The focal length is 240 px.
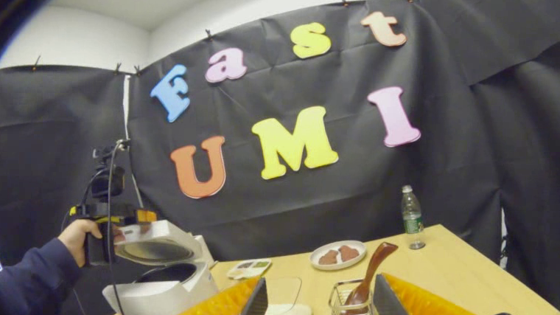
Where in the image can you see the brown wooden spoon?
(370, 274)

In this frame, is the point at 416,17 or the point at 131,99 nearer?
the point at 416,17

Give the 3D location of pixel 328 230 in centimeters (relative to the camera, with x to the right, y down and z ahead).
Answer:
(20.4, 35.5, 95.8)

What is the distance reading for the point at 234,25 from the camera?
122.2 centimetres

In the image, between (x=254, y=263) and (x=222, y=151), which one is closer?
(x=254, y=263)

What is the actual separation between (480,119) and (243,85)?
3.694 ft

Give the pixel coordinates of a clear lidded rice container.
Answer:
(284, 314)

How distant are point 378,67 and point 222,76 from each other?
30.03 inches

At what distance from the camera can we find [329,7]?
1.131 m

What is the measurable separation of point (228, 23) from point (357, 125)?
1.078 meters

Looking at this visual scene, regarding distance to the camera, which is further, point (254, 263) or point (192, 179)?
point (192, 179)

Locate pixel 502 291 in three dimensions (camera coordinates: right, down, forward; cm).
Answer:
(43.5, 29.0, 23.0)

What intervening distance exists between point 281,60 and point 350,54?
0.341 meters

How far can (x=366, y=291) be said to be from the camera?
0.335 metres

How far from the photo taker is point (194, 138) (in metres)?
1.113

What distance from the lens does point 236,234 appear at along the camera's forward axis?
1.036 meters

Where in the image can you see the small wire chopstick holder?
(352,310)

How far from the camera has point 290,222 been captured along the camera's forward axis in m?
1.001

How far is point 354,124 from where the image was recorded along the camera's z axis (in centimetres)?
98.6

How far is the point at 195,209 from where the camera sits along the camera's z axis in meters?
1.067
